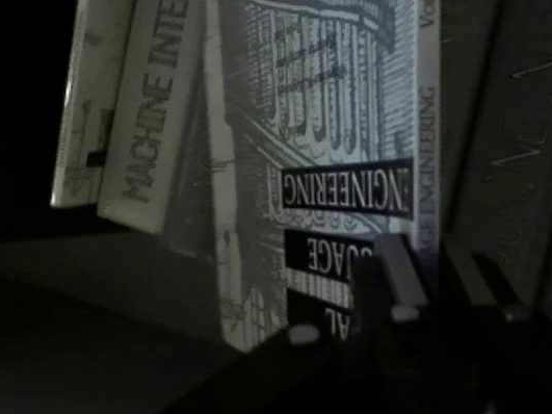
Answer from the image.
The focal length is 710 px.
Prompt: Guess how far the spot at (x=419, y=197) is from the lens. Roughly is fine.
Response: Around 16 centimeters.

Prompt: Guess how far the spot at (x=179, y=220) is from the lens. Roughly is fine.
Response: Around 33 centimeters.

Prompt: Guess how far the spot at (x=139, y=199) is from the lens. Roughly is fine.
Response: Around 35 centimeters.

